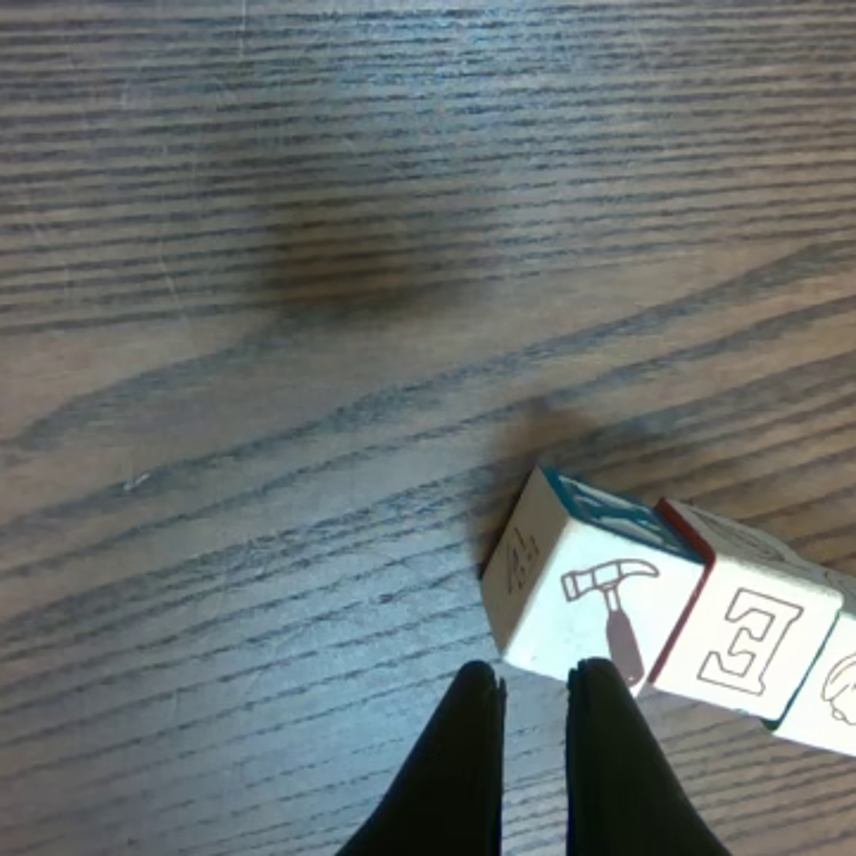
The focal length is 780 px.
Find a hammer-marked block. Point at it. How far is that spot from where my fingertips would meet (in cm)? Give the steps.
Where the fingertips would meet: at (514, 703), depth ≈ 9.5 cm
Hammer-marked block: at (593, 574), depth ≈ 13.6 cm
Ahead = object depth - fingertip depth = 13.6 - 9.5 = 4.1 cm
Right of the fingertips ≈ 1.3 cm
Down from the fingertips ≈ -0.8 cm
Straight-line distance = √(ahead² + right² + down²) = √(4.1² + 1.3² + (-0.8)²) = 4.4 cm
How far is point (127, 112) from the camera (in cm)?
12.9
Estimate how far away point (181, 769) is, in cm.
16.6
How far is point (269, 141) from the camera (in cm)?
13.4
